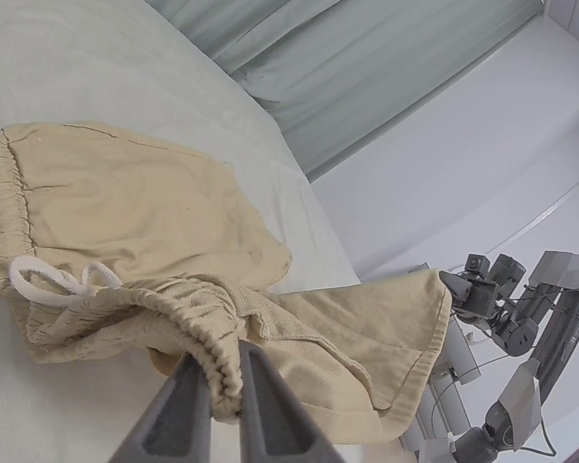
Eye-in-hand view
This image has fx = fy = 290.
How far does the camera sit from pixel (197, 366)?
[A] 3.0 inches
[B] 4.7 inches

A

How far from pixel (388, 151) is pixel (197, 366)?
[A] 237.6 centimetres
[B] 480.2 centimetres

A

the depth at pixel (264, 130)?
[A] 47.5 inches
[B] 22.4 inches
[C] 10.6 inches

A

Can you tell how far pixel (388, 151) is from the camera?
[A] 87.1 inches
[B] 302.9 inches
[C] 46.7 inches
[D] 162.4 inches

A

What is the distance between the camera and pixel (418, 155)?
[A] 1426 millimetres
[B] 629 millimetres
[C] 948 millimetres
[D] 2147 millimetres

D

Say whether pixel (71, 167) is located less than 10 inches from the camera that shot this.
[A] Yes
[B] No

A

